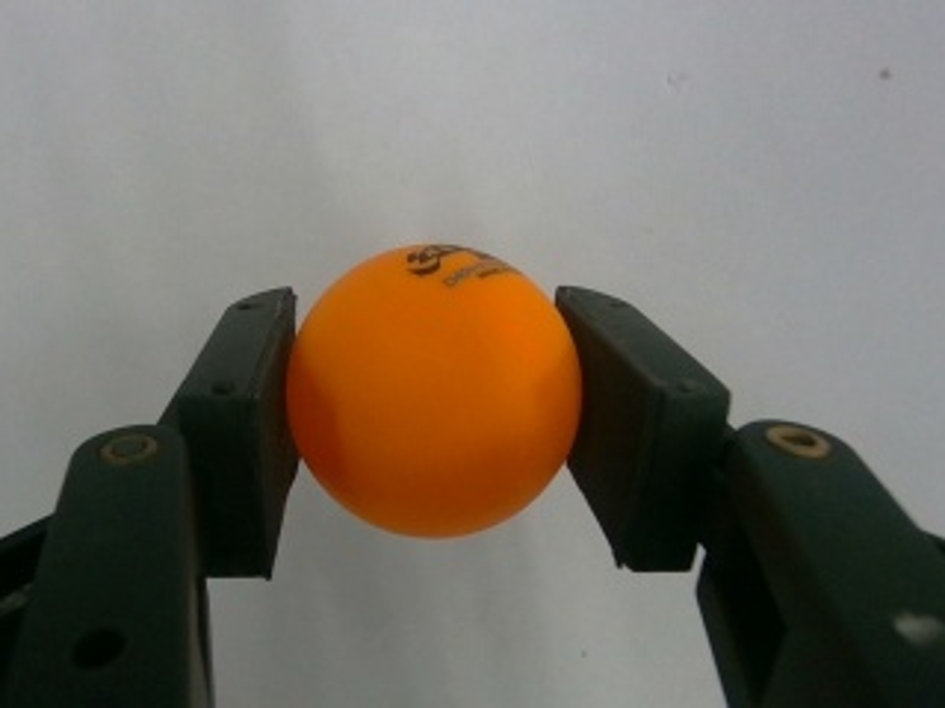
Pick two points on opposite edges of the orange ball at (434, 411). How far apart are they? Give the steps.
Real size: about 4.2 cm
Edges: (434, 246), (434, 535)
Size in the image = 535 - 246 = 289 px
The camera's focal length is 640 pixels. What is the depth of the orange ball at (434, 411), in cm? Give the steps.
Distance = focal length * real size / size in the image = 640 * 4.2 / 289 = 9.3 cm
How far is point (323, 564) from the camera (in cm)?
16.2
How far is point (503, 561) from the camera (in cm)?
15.9
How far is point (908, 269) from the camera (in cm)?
14.8
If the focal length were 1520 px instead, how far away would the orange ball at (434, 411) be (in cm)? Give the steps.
Distance = focal length * real size / size in the image = 1520 * 4.2 / 289 = 22.1 cm
